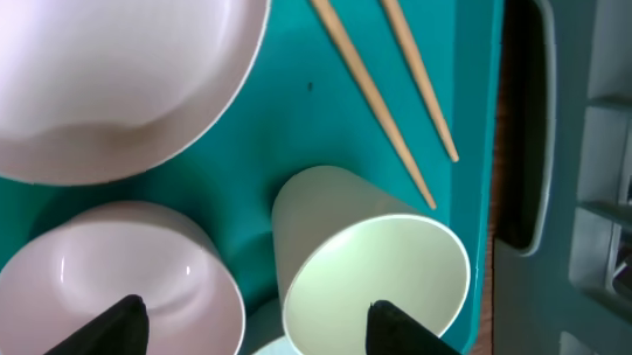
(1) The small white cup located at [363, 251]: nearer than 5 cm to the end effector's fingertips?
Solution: No.
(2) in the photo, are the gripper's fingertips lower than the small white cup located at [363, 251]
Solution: Yes.
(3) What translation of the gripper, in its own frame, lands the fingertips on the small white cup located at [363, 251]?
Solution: Right 5.5 cm, then down 4.7 cm, then forward 9.0 cm.
